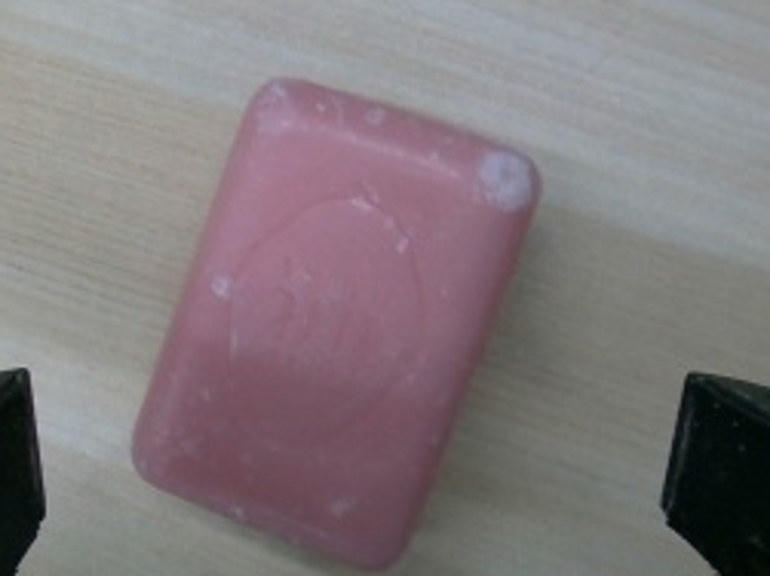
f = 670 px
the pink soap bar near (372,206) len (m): 0.074
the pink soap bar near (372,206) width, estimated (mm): 50
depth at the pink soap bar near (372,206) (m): 0.110
